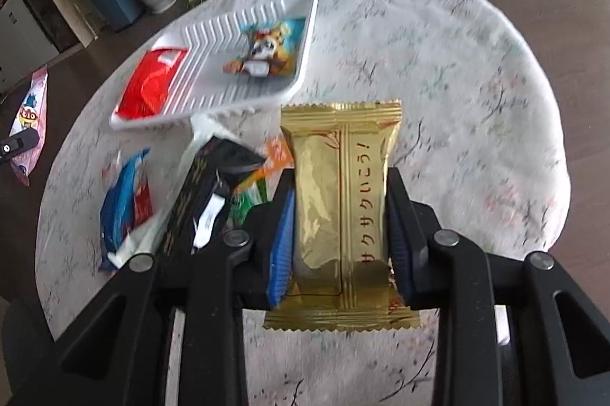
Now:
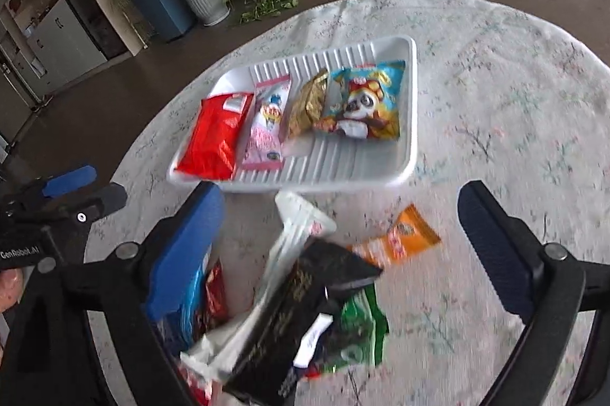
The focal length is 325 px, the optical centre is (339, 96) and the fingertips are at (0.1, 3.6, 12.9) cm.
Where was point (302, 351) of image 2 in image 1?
[200, 232]
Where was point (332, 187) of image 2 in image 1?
[232, 106]
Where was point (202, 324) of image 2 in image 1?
[129, 230]
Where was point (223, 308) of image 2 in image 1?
[147, 215]
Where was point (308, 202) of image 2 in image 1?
[219, 124]
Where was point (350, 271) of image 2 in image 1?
[241, 160]
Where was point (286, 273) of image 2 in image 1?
[190, 166]
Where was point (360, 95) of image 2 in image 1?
[263, 41]
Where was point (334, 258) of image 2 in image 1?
[225, 147]
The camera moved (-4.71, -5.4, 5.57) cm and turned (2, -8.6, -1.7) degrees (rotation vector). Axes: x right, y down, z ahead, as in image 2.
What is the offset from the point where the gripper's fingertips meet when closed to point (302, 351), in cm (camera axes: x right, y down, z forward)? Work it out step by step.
Match in image 1: (200, 232)
Lens distortion: too large to triangulate
Depth ≈ 15.2 cm
Right of the camera ≈ -2.2 cm
Down from the camera ≈ 15.6 cm
Offset = (right, down, depth) − fingertips = (-2.2, 15.6, 15.2) − (0.1, 3.6, 12.9) = (-2.3, 12.0, 2.3) cm
Between the fingers? no
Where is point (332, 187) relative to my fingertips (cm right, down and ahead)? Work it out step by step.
Match in image 1: (232, 106)
Lens distortion: small
With the camera's turn undone = (232, 106) rotated by (-2, 8.6, 1.7) degrees = (283, 114)
Disparity in y = 114 − 187 = -73 px
Pixels from centre = 114 − 96 = 18 px
Depth = (focal length × move down − pixels from centre × move ahead) ÷ disparity = (325 × (-5.4) − 18 × 5.57) ÷ (-73) = (-1755 − 100.26) ÷ (-73) = -1855.26 ÷ (-73) = 25.4 cm
Right of the camera ≈ -0.5 cm
Down from the camera ≈ 7.3 cm
Offset = (right, down, depth) − fingertips = (-0.5, 7.3, 25.4) − (0.1, 3.6, 12.9) = (-0.6, 3.7, 12.5) cm
Between the fingers? no
